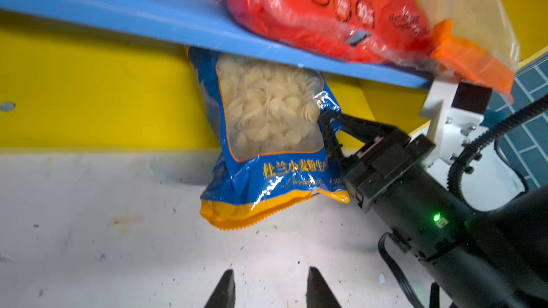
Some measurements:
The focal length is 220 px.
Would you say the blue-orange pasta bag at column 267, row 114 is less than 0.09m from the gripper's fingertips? No.
